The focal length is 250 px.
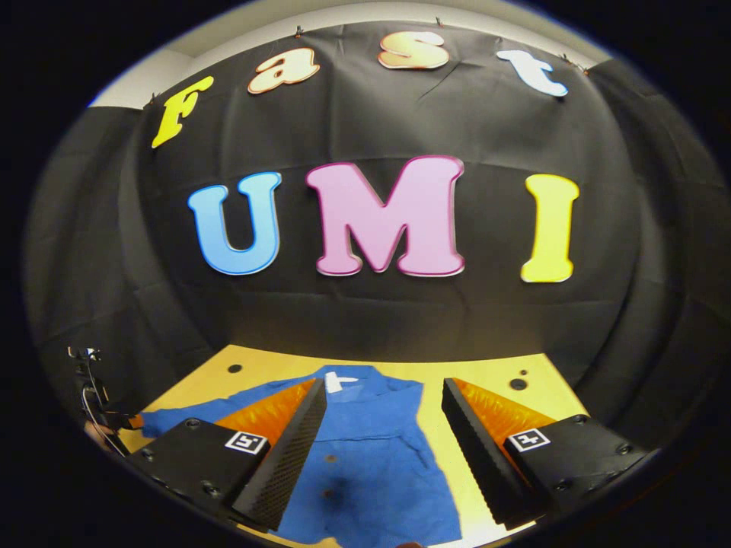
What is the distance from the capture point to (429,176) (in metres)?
0.508

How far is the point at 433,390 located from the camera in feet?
1.779

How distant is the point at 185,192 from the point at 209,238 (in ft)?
0.708

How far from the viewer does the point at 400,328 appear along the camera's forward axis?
63.9 centimetres

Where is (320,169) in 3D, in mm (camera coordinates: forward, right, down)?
(551, -116, -296)

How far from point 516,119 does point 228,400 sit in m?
1.138

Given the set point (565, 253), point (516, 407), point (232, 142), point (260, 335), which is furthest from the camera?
point (260, 335)

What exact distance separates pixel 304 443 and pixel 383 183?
1.849ft

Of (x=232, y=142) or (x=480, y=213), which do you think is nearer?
(x=480, y=213)

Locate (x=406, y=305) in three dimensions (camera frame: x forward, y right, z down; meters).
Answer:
(0.612, 0.104, 0.092)

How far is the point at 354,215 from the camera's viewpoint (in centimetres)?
56.5

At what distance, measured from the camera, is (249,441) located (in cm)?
6.5

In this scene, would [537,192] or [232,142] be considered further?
[232,142]

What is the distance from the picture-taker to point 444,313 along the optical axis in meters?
0.599

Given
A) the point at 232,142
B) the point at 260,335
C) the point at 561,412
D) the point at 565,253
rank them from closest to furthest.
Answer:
1. the point at 561,412
2. the point at 565,253
3. the point at 232,142
4. the point at 260,335

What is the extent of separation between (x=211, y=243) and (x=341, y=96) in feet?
2.051

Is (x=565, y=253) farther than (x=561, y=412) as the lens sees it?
Yes

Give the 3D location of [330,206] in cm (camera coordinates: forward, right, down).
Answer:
(57.0, -8.5, -18.6)

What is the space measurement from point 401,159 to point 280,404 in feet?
1.890

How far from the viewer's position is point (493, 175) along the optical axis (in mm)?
483

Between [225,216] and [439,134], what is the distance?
0.645m

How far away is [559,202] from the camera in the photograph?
45.8 centimetres

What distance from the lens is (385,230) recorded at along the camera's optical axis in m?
0.560
